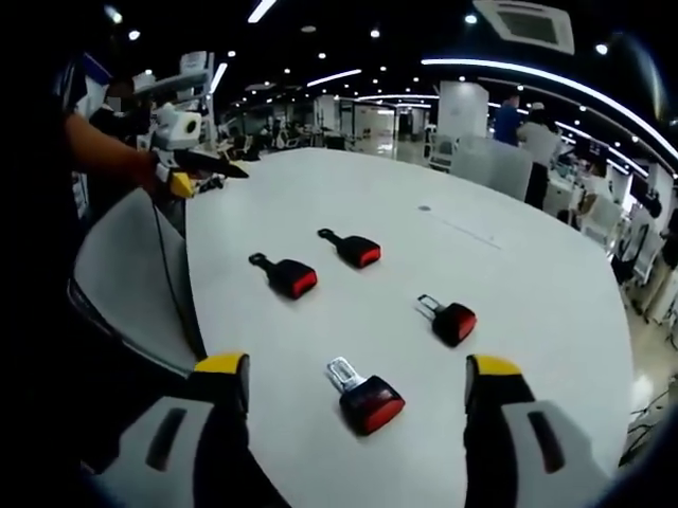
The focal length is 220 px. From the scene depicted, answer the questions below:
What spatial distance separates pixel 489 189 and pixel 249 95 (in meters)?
6.740

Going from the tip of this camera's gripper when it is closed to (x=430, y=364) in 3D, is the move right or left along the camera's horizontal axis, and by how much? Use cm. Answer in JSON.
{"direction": "right", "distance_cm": 9.1}

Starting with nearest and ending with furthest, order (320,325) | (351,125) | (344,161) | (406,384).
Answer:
1. (406,384)
2. (320,325)
3. (344,161)
4. (351,125)

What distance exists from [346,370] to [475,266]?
0.311 m

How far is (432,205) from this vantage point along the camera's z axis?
0.635m

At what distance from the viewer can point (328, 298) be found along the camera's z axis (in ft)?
1.035

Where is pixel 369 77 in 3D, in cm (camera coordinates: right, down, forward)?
(62.2, -532.6, 496.6)

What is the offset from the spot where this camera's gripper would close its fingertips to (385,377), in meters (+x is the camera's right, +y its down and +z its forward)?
(0.036, 0.067, 0.090)

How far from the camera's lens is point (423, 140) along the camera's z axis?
16.570 ft

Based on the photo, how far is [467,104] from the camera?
394.1cm

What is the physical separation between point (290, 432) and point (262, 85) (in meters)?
7.258

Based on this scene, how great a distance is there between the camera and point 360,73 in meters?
4.701

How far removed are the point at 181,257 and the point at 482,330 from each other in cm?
61.1

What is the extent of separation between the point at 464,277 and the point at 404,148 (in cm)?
589.0

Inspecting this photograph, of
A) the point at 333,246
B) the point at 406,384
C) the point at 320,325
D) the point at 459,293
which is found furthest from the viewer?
the point at 333,246

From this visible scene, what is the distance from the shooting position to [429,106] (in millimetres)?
4851

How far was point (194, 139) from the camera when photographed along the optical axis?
10.67 inches

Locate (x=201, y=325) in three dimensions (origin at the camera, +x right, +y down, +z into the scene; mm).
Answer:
(-210, 96, 261)

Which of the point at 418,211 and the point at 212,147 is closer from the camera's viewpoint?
the point at 418,211

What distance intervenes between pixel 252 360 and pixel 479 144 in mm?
1300

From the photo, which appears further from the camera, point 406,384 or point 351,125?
point 351,125

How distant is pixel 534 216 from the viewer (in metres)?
0.649

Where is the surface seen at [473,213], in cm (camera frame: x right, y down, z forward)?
(38.8, -14.1, 60.8)

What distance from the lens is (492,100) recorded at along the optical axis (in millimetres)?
3994

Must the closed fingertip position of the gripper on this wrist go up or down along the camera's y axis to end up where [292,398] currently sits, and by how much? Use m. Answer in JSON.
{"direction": "down", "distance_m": 0.083}

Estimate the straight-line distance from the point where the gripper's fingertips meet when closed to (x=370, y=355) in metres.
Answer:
0.127

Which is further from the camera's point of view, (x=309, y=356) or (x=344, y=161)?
(x=344, y=161)
